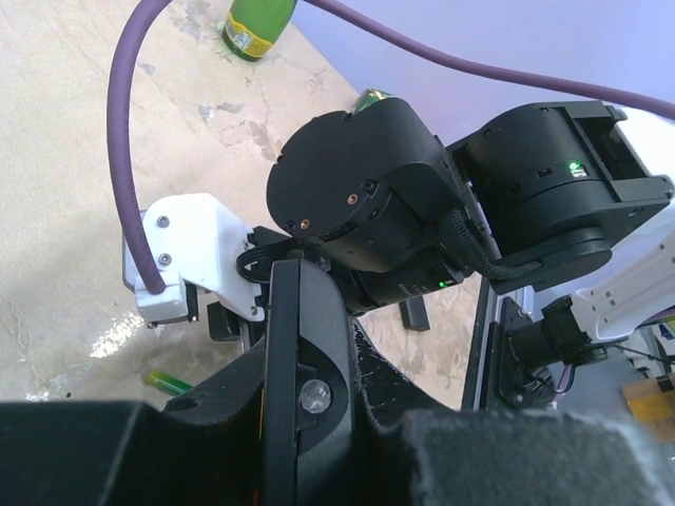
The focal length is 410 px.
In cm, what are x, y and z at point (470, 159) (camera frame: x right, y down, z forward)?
(6.6, -5.0, 21.3)

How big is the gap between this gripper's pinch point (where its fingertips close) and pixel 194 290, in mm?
78

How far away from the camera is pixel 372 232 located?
6.51 inches

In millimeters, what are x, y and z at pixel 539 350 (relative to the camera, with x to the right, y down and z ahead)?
(272, 131, 569)

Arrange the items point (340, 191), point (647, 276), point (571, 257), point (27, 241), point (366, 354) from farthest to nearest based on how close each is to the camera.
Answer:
1. point (647, 276)
2. point (27, 241)
3. point (571, 257)
4. point (340, 191)
5. point (366, 354)

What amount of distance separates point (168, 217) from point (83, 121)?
0.777 ft

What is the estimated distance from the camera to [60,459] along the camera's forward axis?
0.099ft

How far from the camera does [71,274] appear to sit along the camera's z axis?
0.294 m

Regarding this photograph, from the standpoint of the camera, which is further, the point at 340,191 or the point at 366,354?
the point at 340,191

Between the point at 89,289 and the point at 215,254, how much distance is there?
0.160m

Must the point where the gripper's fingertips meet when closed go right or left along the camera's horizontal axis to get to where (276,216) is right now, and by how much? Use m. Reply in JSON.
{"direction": "left", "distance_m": 0.019}

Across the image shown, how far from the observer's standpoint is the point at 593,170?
0.183 meters

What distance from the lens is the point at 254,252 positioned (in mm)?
228

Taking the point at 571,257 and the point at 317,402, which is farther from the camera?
the point at 571,257

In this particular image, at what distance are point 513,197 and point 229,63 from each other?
462 millimetres

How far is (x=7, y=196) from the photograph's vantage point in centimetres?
29.2

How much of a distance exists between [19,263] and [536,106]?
1.095 ft

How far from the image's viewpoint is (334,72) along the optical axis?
0.698 meters

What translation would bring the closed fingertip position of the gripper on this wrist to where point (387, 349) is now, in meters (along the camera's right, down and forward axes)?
(0.057, 0.081, 0.315)

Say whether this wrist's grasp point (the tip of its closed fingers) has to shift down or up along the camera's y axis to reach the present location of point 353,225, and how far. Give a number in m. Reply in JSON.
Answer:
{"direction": "up", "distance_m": 0.036}

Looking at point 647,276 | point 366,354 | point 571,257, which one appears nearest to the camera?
point 366,354

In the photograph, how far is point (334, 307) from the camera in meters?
0.071

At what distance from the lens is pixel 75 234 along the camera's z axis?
12.15 inches

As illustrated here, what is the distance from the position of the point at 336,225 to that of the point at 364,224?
0.013 m

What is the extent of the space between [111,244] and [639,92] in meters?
0.724

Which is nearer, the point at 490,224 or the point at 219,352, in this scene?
the point at 490,224

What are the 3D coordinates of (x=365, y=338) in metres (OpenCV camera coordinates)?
(0.006, 0.024, 0.117)
